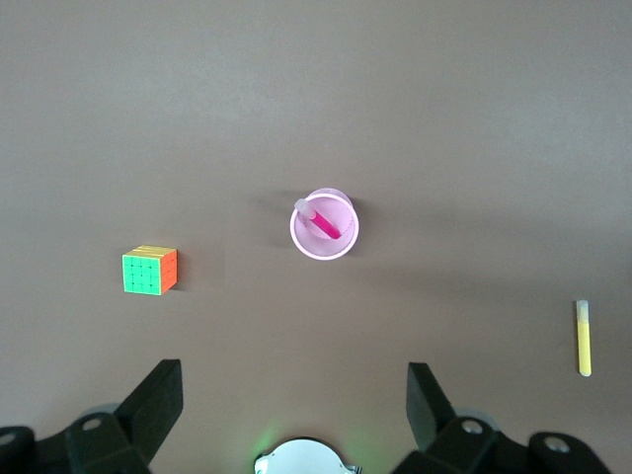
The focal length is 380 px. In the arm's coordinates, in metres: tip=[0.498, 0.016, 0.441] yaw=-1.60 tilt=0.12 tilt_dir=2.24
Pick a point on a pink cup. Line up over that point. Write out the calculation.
Pink cup: at (348, 239)
Where the gripper would land: (338, 234)
Gap right in the picture ~ 0.015 m
Gap up in the picture ~ 0.001 m
Picture right, in the arm's axes = (cos(yaw), sin(yaw)) = (cos(-1.60), sin(-1.60)) = (-0.029, -1.000)
Picture up, in the arm's axes = (-sin(yaw), cos(yaw)) = (1.000, -0.029)
Move = gap right * picture right + gap up * picture up = 0.015 * (-0.029, -1.000) + 0.001 * (1.000, -0.029) = (0.001, -0.015) m
New position = tip + move = (0.498, 0.016) + (0.001, -0.015) = (0.499, 0.001) m
Length of the move = sqrt(0.001**2 + (-0.015)**2) = 0.015 m
Lined up to begin with (within 0.02 m)? 0.015 < 0.02, so yes
